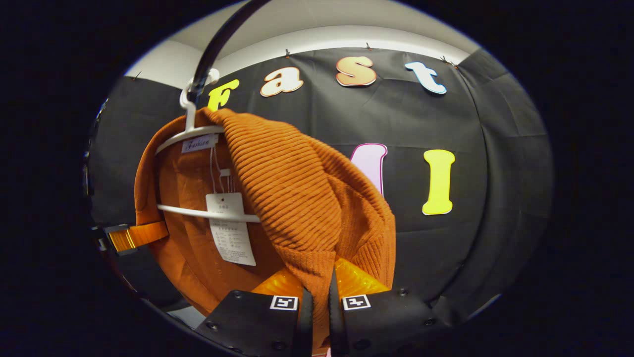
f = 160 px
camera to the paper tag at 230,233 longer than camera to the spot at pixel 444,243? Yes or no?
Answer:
No.
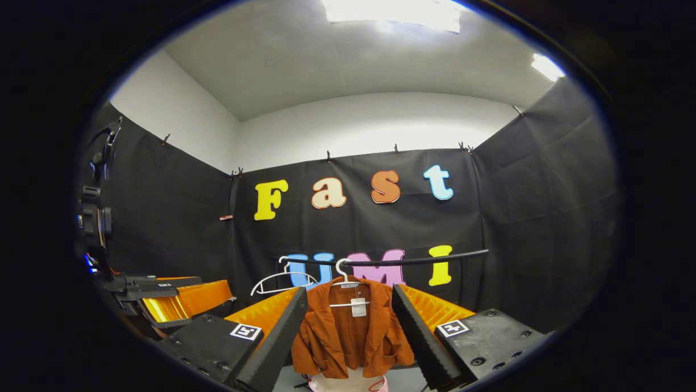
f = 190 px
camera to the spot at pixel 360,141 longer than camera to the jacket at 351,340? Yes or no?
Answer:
Yes.
